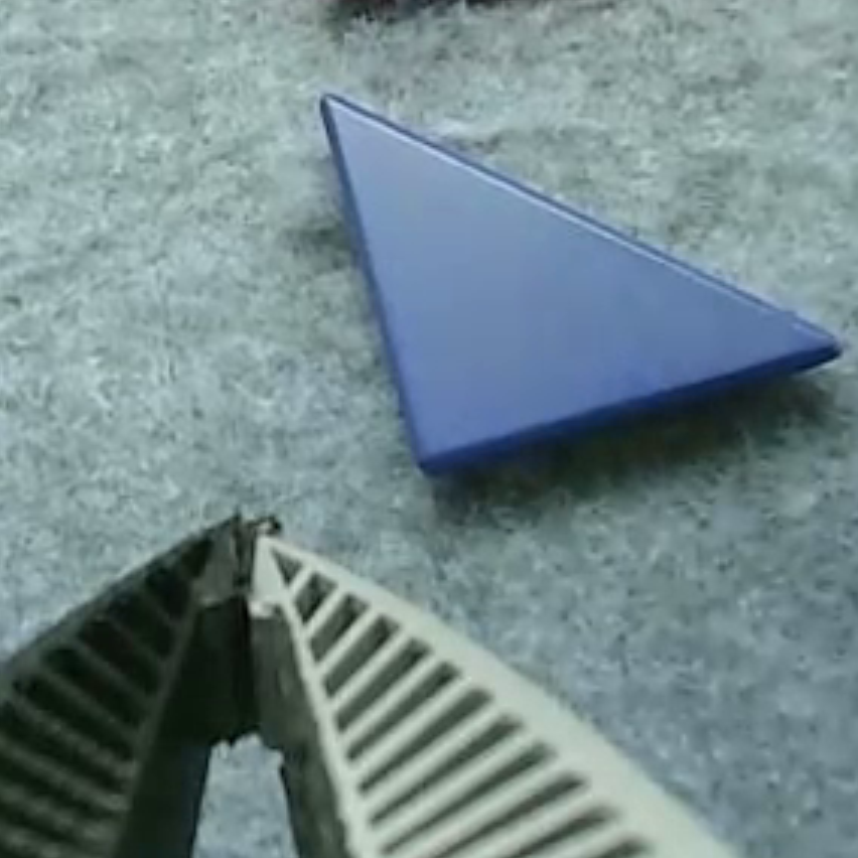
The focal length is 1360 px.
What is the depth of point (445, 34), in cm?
17.2
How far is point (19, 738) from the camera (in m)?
0.098
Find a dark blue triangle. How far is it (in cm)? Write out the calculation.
Position in the image: (539, 327)
Endpoints: (466, 465), (585, 217)
Size in pixels = sqrt((585 - 466)**2 + (465 - 217)**2) = 275 px
Real size ~ 3.1 cm
Depth = focal length * real size / size in pixels = 1360 * 3.1 / 275 = 15.3 cm
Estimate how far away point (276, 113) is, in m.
0.174
